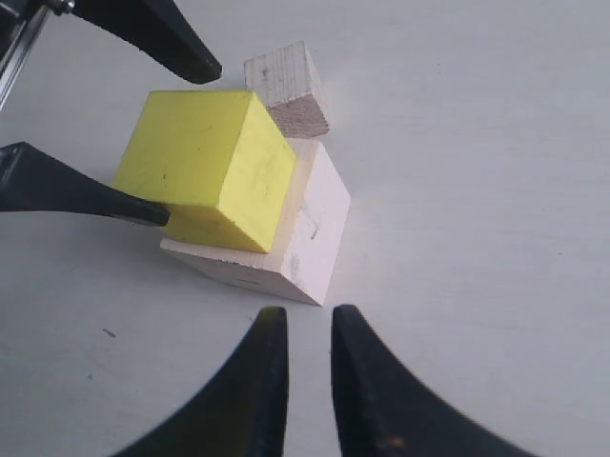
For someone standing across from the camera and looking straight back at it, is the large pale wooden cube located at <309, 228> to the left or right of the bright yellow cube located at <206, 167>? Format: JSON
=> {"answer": "left"}
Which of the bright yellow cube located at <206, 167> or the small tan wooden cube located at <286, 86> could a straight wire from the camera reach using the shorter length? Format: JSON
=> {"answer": "the bright yellow cube"}
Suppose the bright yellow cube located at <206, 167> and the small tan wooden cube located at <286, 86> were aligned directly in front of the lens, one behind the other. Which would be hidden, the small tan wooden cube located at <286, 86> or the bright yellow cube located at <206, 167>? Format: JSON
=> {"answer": "the small tan wooden cube"}
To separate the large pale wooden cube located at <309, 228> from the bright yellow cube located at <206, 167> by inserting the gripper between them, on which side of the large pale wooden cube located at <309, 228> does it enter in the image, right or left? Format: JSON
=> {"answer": "left"}
